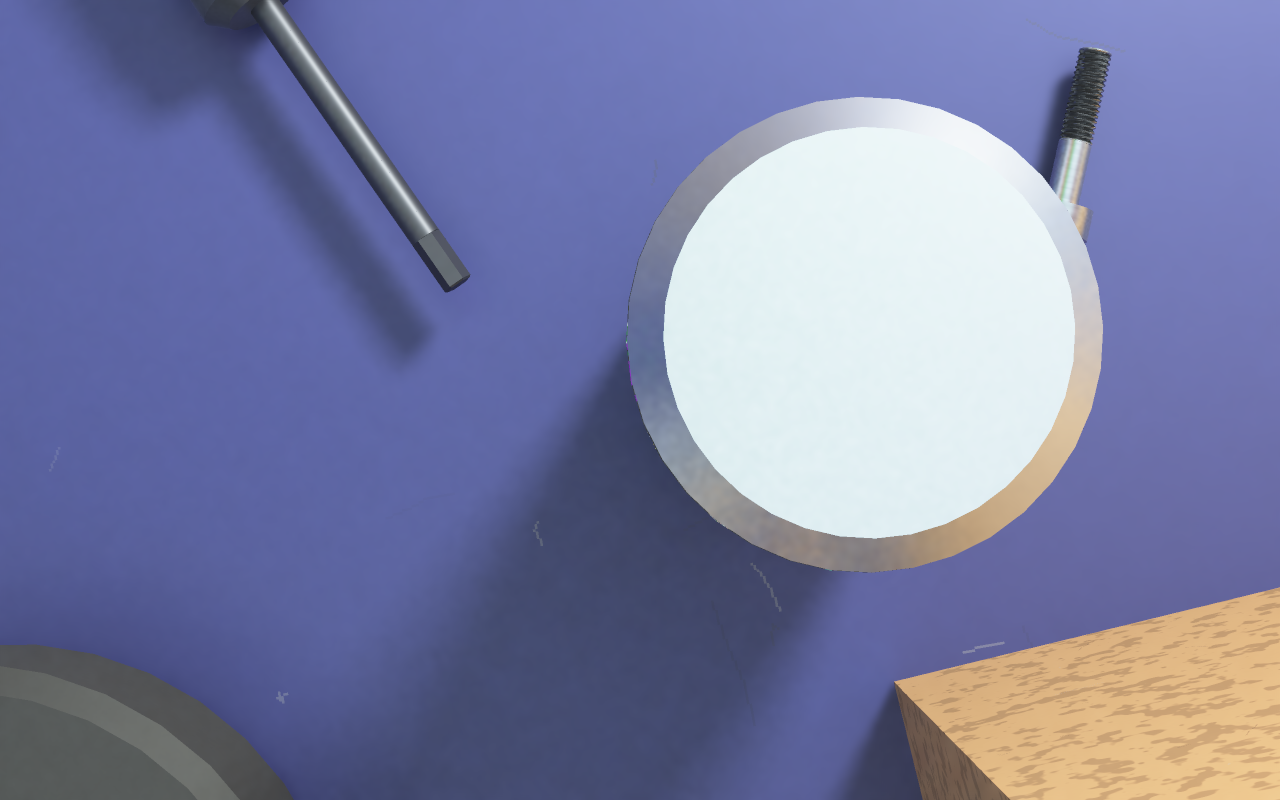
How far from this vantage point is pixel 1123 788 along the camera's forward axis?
22.2 centimetres

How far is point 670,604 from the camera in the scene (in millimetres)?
339

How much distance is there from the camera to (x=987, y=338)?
0.205m

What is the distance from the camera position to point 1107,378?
339mm

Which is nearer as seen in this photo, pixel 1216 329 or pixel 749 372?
pixel 749 372

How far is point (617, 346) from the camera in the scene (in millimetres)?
340

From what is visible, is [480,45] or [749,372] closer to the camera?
[749,372]

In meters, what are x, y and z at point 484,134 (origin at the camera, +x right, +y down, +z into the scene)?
(-0.028, -0.048, 0.340)

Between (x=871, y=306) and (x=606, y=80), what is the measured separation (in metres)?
0.146

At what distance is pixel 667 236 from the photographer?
0.681 ft

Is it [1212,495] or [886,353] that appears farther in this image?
[1212,495]

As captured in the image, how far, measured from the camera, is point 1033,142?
1.115ft

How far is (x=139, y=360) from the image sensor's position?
340 millimetres

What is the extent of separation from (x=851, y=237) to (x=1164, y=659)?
0.124 metres

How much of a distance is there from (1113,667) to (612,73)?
136 mm

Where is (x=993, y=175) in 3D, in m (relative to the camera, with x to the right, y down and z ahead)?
(0.039, -0.025, 0.206)
